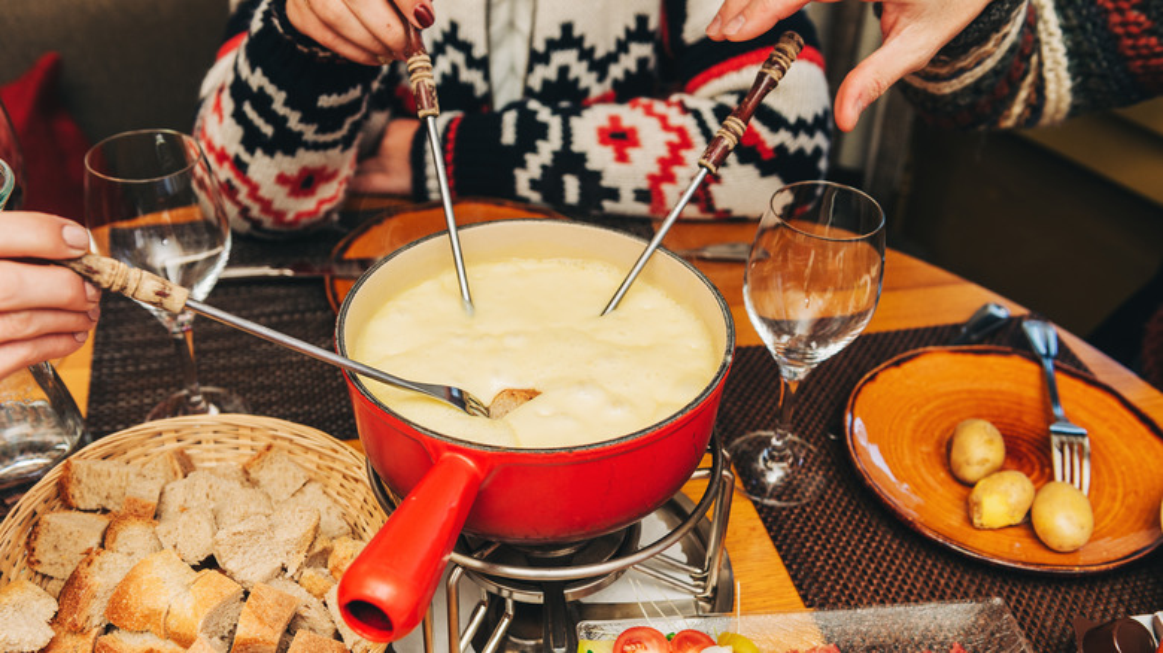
Query: dist the orange brown plate near (416, 228) to the fork on plate near (1062, 427)? Round it.
Result: 0.52 meters
Query: Measure the wine glass near (805, 316) to the red fondue pot near (510, 473), straight line. Round it.
Result: 0.26 meters
Query: What is the true length of the melted cheese, not its size in pixels? Round it.
Result: 0.21 meters
Query: Of the fork on plate near (1062, 427) and the orange brown plate near (416, 228), which sits deeper in the scene?
Result: the orange brown plate
Query: Ignore everything else; how wide is the red fondue pot? Round it.
Result: 0.23 meters
